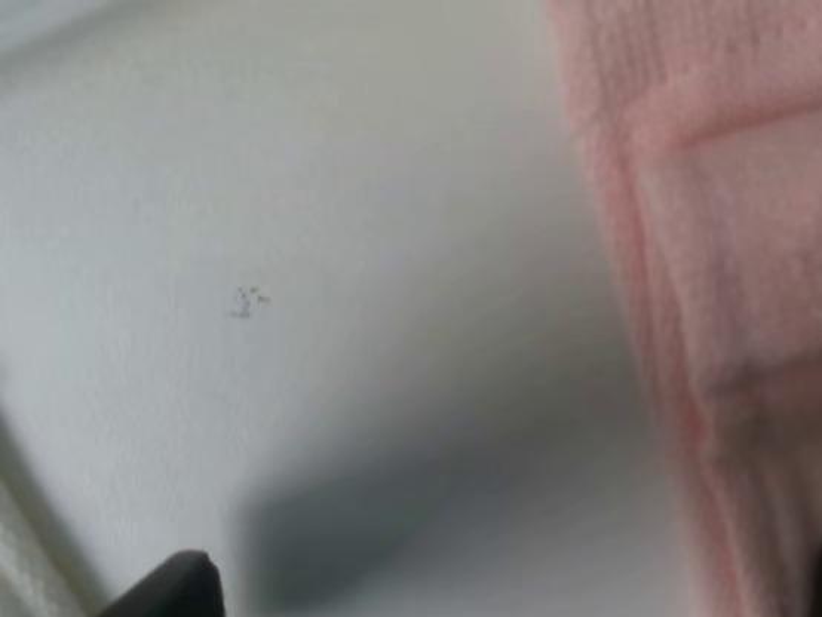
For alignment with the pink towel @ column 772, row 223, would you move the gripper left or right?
right
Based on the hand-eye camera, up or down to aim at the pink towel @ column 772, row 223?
up
